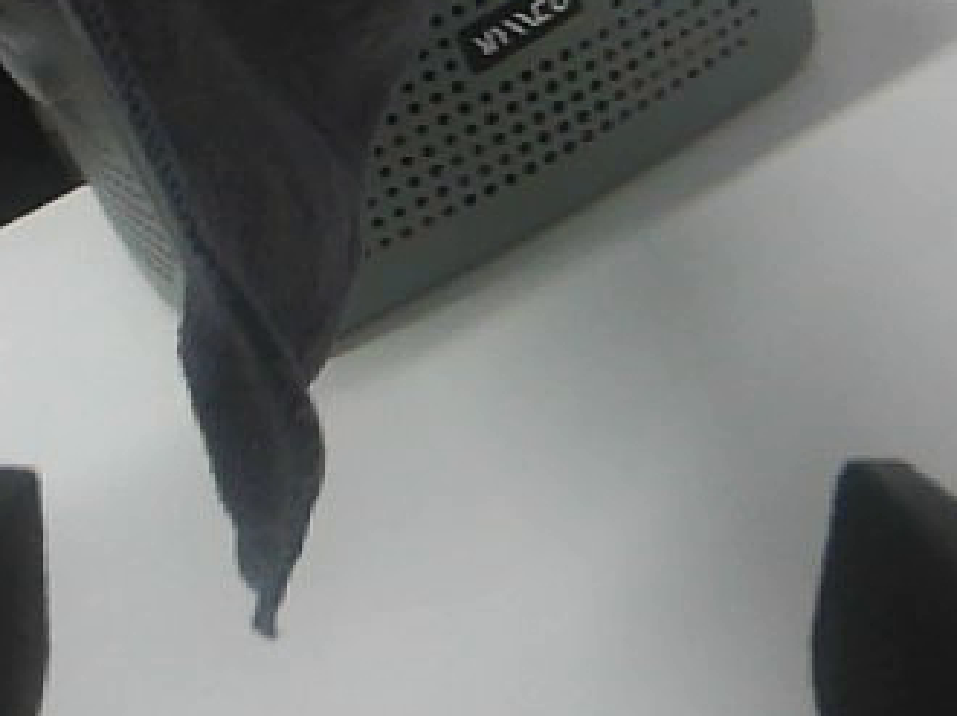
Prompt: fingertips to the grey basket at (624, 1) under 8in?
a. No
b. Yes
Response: a. No

